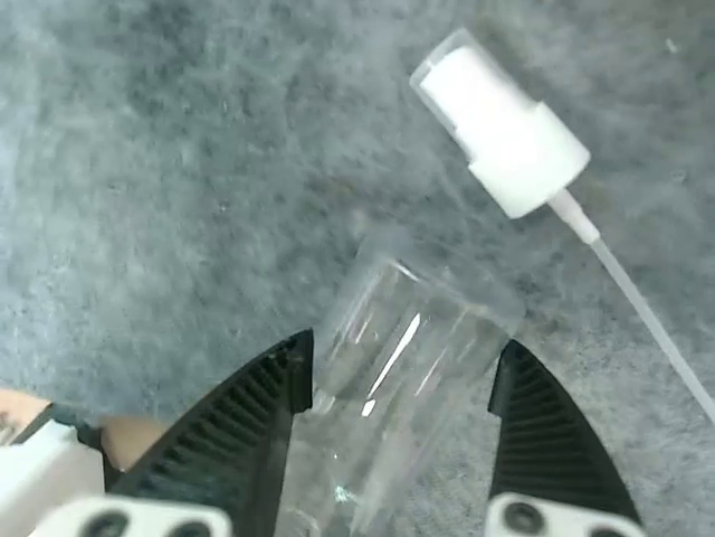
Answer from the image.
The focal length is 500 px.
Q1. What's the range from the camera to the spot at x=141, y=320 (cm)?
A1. 16.3 cm

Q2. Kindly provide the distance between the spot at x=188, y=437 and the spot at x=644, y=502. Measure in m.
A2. 0.146 m

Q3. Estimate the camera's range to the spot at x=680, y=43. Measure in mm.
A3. 126 mm

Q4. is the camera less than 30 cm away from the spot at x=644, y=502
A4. Yes

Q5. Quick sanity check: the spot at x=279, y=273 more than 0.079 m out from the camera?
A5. Yes

